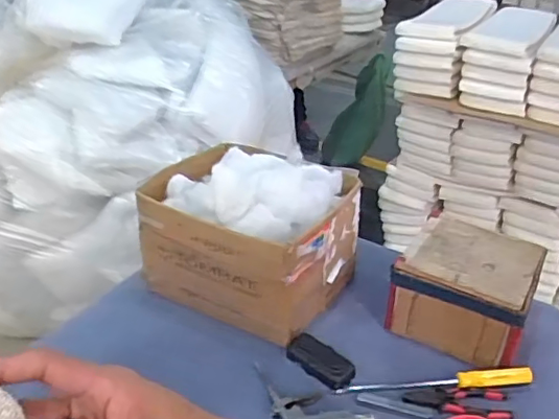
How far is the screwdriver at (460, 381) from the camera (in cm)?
87.5
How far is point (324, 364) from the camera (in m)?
0.90
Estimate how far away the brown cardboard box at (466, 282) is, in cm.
101.2
